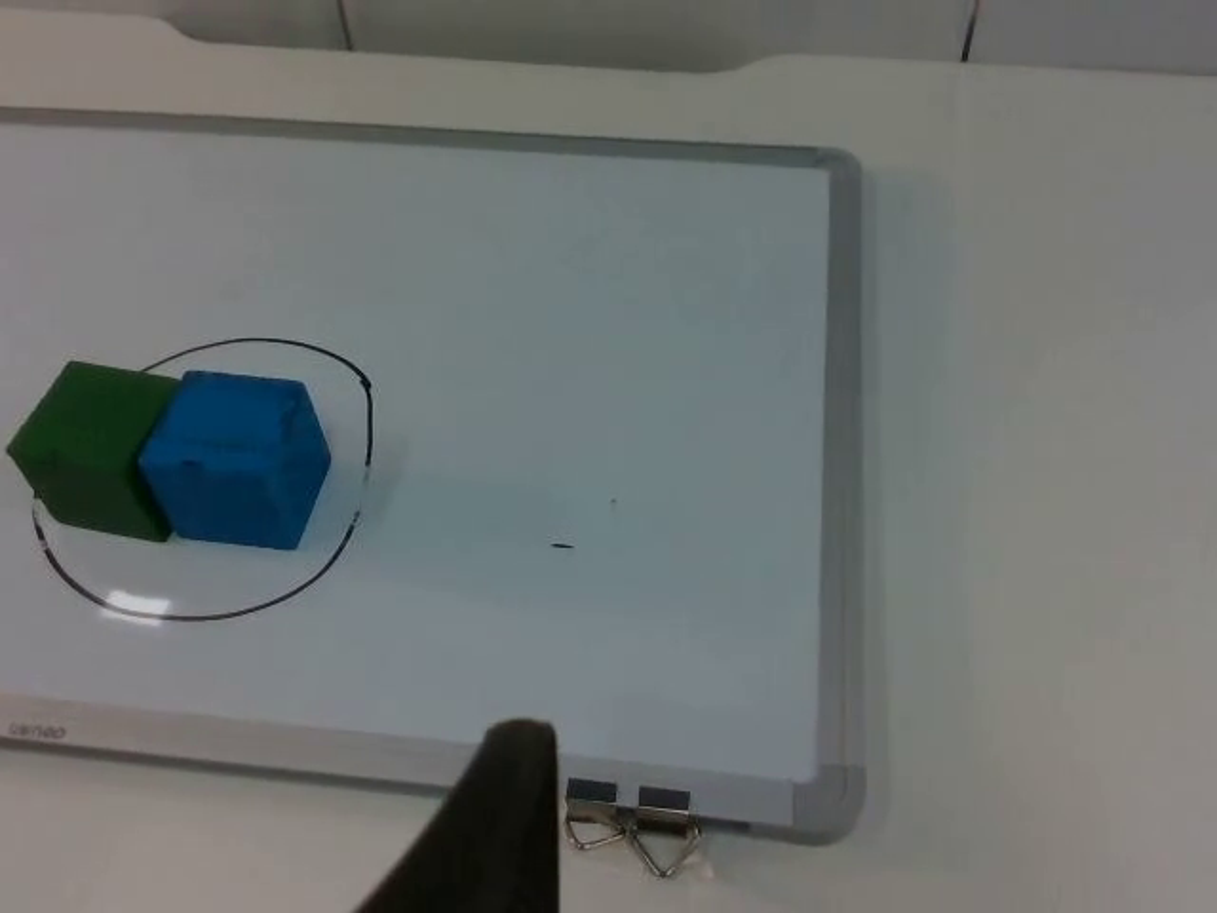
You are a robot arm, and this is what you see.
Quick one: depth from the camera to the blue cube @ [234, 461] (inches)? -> 16.9 in
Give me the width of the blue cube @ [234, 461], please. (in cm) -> 7.3 cm
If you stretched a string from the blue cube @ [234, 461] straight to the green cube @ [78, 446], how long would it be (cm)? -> 6.2 cm
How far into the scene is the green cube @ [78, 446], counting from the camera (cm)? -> 43.8 cm
